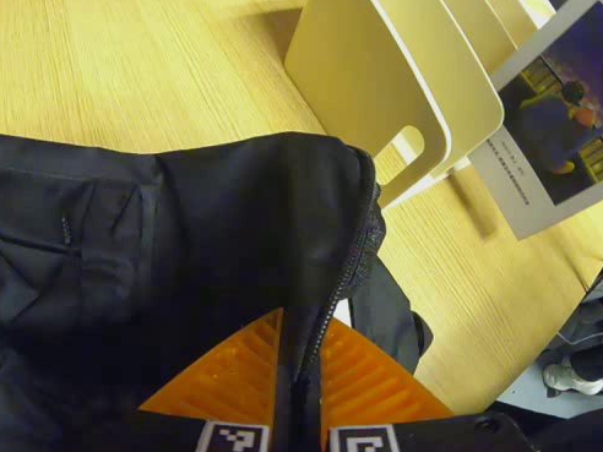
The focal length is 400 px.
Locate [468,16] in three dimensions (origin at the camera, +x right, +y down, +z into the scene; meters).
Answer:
(0.186, -0.249, 0.339)

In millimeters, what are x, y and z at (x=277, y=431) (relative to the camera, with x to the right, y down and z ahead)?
(-5, 56, 82)

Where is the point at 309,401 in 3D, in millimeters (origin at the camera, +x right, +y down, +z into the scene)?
(2, 53, 95)

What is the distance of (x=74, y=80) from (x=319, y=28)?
9.99 inches

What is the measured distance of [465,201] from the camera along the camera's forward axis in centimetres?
41.5

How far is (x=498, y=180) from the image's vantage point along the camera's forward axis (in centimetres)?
34.9

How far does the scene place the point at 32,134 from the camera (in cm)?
29.4

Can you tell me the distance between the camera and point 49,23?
13.01 inches

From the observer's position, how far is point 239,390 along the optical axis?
0.319 feet

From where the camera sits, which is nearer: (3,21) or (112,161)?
(112,161)

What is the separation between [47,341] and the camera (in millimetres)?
236

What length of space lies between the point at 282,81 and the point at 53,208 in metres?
0.27

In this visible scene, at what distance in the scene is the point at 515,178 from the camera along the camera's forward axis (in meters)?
0.33

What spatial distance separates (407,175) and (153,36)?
0.32 metres

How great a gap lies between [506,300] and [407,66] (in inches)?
12.02

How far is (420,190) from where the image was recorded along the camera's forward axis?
40.0 centimetres

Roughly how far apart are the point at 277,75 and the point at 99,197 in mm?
245

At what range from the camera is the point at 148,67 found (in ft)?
1.16

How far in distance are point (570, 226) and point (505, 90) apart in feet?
0.94

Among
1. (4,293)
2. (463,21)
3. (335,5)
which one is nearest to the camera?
(4,293)

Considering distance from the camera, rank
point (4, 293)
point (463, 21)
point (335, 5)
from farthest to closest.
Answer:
point (463, 21) → point (335, 5) → point (4, 293)

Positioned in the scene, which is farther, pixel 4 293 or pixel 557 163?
pixel 557 163
